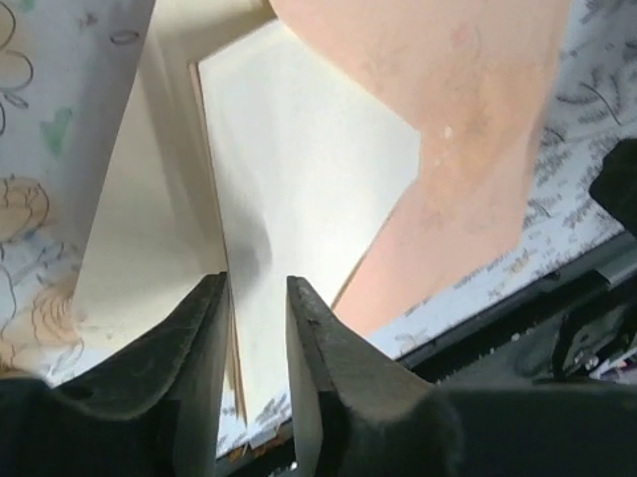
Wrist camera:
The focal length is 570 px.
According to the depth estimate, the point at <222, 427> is 23.2 cm from the camera.
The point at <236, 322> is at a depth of 17.8 cm.
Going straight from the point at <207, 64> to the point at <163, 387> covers 7.9 cm.
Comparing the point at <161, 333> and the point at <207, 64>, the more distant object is the point at <207, 64>.
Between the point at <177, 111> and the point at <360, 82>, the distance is 5.1 cm.
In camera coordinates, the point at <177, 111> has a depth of 13.6 cm.
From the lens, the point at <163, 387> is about 7.5 cm away.
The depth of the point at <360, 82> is 15.6 cm.
